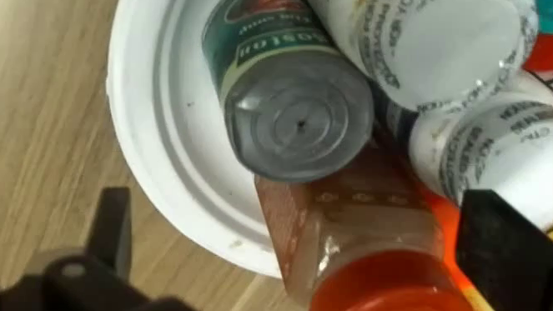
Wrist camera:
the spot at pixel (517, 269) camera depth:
0.143 m
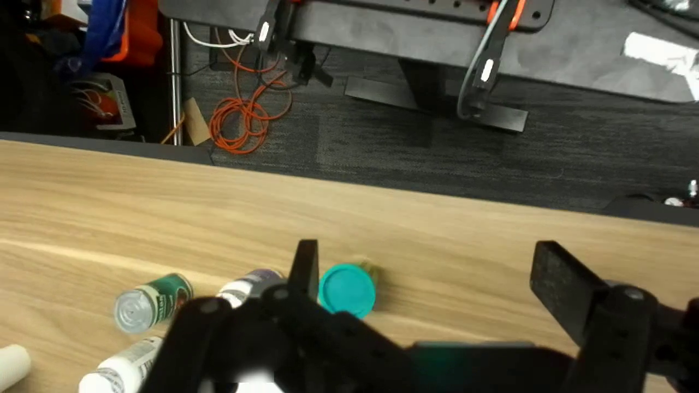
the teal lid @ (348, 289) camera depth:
0.350 m
